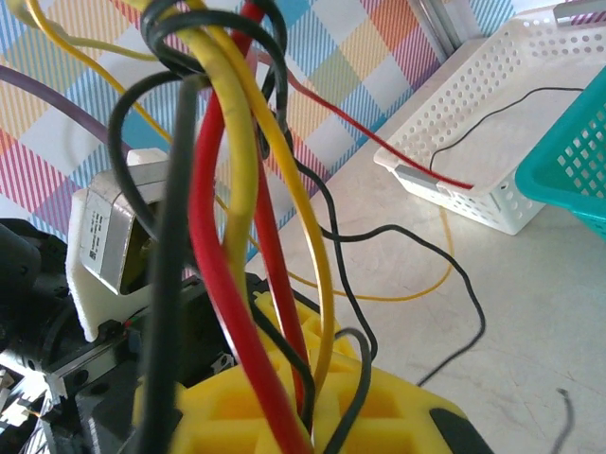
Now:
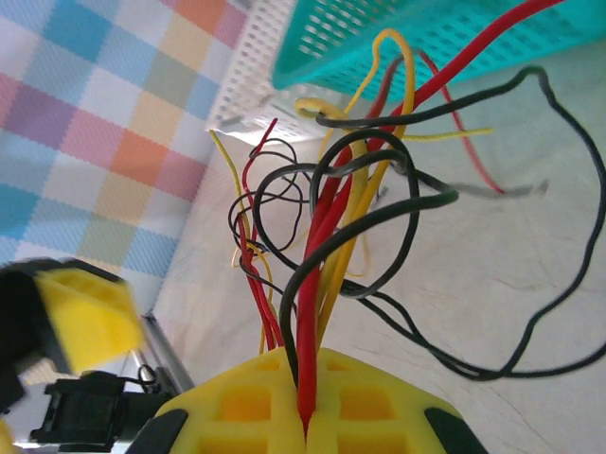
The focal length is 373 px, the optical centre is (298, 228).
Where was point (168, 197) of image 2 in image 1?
[281, 186]
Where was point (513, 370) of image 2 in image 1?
out of view
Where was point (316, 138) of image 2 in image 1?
[502, 231]
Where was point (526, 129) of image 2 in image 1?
out of view
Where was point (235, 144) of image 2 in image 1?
[376, 172]
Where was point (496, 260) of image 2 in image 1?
out of view
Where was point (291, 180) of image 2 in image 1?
[451, 256]
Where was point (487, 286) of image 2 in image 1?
out of view
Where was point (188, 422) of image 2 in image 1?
on the gripper
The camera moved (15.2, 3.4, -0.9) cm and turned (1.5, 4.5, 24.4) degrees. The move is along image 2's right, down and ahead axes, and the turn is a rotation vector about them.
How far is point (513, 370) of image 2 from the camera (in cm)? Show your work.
Same point in image 1: out of view, so can't triangulate
Depth by eye ≈ 19.6 cm
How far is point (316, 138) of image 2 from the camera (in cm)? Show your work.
Same point in image 1: (502, 231)
Lens distortion: small
With the camera's turn undone = (502, 231) rotated by (-1.5, -4.5, -24.4) degrees = (452, 165)
Parallax in x = 452 − 316 = 136 px
Pixels from centre = 452 − 298 = 154 px
Depth = (focal length × move right − pixels from centre × move ahead) ÷ parallax = (373 × 15.2 − 154 × (-0.9)) ÷ 136 = (5669.6 − (-138.6)) ÷ 136 = 5808.2 ÷ 136 = 42.7 cm
